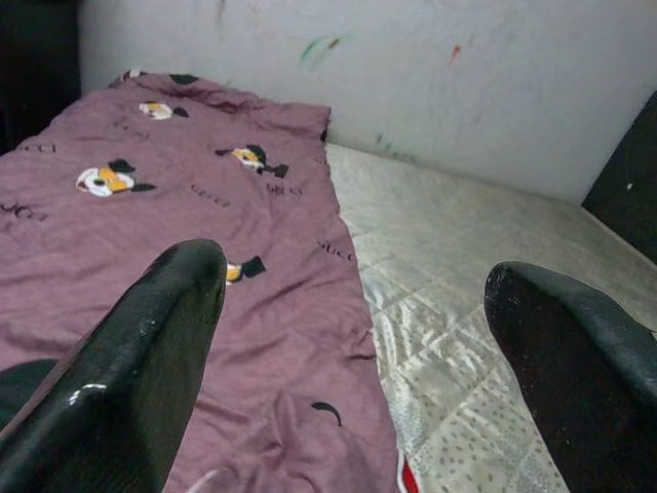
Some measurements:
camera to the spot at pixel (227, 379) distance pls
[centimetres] 48.7 centimetres
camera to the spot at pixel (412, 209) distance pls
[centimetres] 110.3 centimetres
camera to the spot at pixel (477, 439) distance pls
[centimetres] 53.3 centimetres
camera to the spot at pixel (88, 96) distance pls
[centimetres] 105.2 centimetres
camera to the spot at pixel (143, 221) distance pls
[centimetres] 70.6 centimetres
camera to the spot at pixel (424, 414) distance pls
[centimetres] 54.4 centimetres
